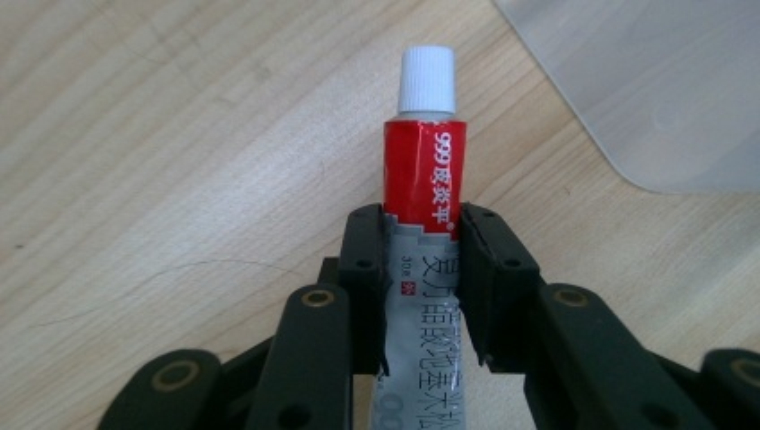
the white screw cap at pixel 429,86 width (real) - 1.2 cm.
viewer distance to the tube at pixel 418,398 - 9.4 cm.
